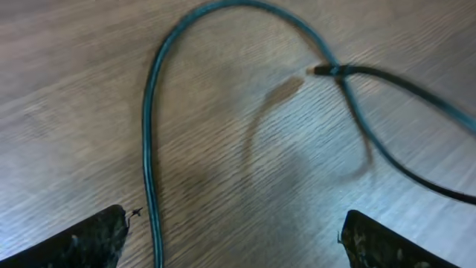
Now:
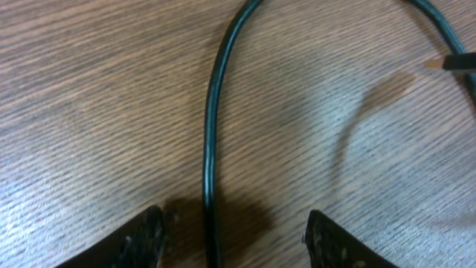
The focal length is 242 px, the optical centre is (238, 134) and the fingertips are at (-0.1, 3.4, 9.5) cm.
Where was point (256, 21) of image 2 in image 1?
[180, 43]
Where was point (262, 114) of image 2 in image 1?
[187, 114]
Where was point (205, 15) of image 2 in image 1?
[138, 41]
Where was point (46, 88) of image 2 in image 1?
[7, 102]
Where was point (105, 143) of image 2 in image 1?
[63, 143]
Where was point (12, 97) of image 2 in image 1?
out of view
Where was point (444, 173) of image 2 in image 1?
[327, 148]
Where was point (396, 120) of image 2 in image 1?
[291, 113]
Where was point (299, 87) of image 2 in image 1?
[216, 92]
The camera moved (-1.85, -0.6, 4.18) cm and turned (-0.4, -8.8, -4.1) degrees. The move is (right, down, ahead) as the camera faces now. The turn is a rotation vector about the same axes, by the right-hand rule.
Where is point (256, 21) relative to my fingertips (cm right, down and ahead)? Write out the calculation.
In image 1: (180, 43)
Lens distortion: small
With the camera's turn undone = (180, 43) rotated by (0.4, 8.8, 4.1) degrees = (225, 41)
Shift in x = 225 − 256 = -31 px
Pixels from centre = 225 − 238 = -13 px
Depth = (focal length × move right − pixels from centre × move ahead) ÷ shift = (242 × (-1.85) − (-13) × 4.18) ÷ (-31) = (-447.7 − (-54.34)) ÷ (-31) = -393.36 ÷ (-31) = 12.7 cm
Right of the camera = (x − centre x) × depth ÷ focal length = (256 − 238) × 12.7 ÷ 242 = 0.9 cm
Down from the camera = (y − centre y) × depth ÷ focal length = (21 − 134) × 12.7 ÷ 242 = -5.9 cm
From the fingertips = (right, down, depth) − fingertips = (0.9, -5.9, 12.7) − (-0.1, 3.4, 9.5) = (1.0, -9.3, 3.2) cm
Between the fingers? no
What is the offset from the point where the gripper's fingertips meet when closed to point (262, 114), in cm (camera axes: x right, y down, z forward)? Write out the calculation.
In image 1: (187, 114)
Lens distortion: small
With the camera's turn undone = (187, 114) rotated by (0.4, 8.8, 4.1) degrees = (226, 110)
Shift in x = 226 − 262 = -36 px
Pixels from centre = 226 − 238 = -12 px
Depth = (focal length × move right − pixels from centre × move ahead) ÷ shift = (242 × (-1.85) − (-12) × 4.18) ÷ (-36) = (-447.7 − (-50.16)) ÷ (-36) = -397.54 ÷ (-36) = 11.0 cm
Right of the camera = (x − centre x) × depth ÷ focal length = (262 − 238) × 11.0 ÷ 242 = 1.1 cm
Down from the camera = (y − centre y) × depth ÷ focal length = (114 − 134) × 11.0 ÷ 242 = -0.9 cm
From the fingertips = (right, down, depth) − fingertips = (1.1, -0.9, 11.0) − (-0.1, 3.4, 9.5) = (1.2, -4.3, 1.5) cm
Between the fingers? no
